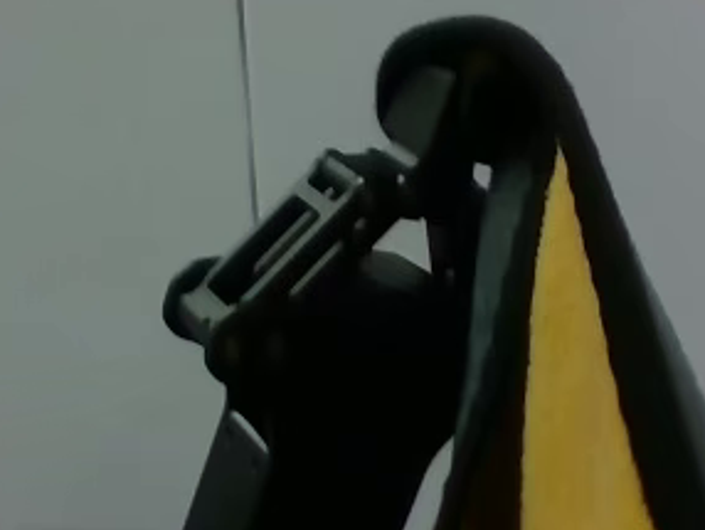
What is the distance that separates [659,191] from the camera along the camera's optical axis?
803mm

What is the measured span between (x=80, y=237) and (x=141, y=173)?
0.152 feet

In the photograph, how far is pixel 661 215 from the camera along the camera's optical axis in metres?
0.799

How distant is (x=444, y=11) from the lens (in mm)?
808

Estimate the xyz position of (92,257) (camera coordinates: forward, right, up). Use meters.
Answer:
(0.726, -0.127, 0.004)

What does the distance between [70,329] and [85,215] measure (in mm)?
59

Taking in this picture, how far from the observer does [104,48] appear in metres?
0.761

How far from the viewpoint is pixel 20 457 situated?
69.0 cm

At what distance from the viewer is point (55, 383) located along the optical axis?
70.4cm

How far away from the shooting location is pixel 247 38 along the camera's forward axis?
2.559 feet

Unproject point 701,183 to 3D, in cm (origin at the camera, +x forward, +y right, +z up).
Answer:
(80.9, 18.5, 4.3)

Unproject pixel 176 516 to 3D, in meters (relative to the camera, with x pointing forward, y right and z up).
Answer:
(0.697, -0.083, -0.119)

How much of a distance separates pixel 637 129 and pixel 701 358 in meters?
0.128

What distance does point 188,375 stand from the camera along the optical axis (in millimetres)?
719

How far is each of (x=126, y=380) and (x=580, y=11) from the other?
322mm

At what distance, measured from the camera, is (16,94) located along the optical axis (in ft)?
2.437

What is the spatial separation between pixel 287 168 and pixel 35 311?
14.8cm
